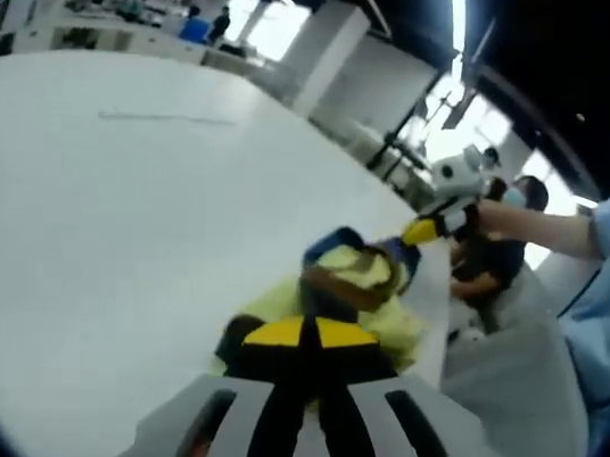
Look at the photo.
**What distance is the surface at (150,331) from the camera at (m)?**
0.13

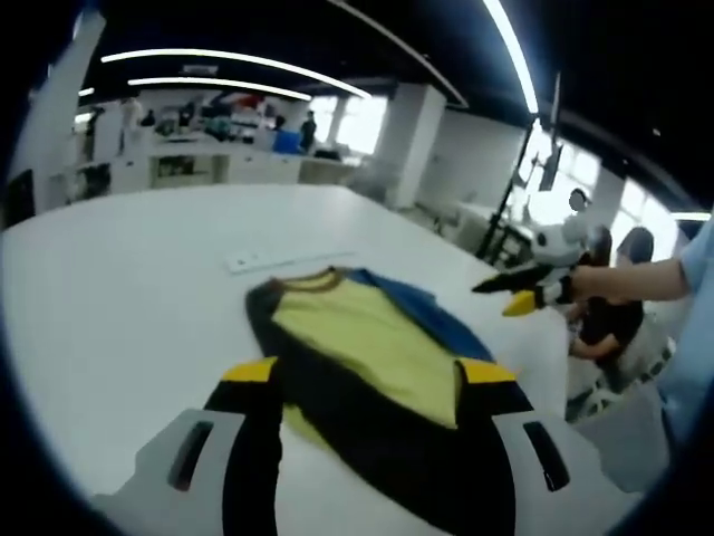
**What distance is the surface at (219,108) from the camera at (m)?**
4.04

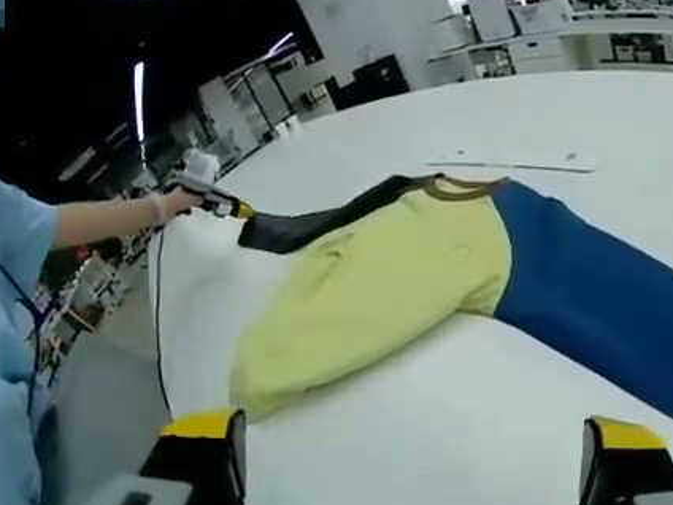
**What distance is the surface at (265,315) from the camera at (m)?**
0.44

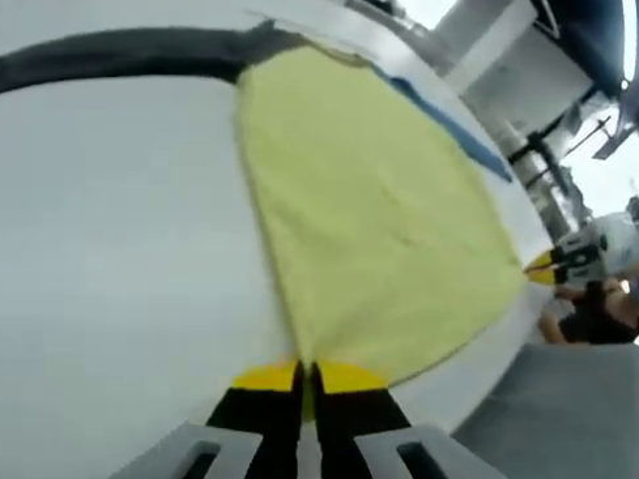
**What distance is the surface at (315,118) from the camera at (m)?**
0.22

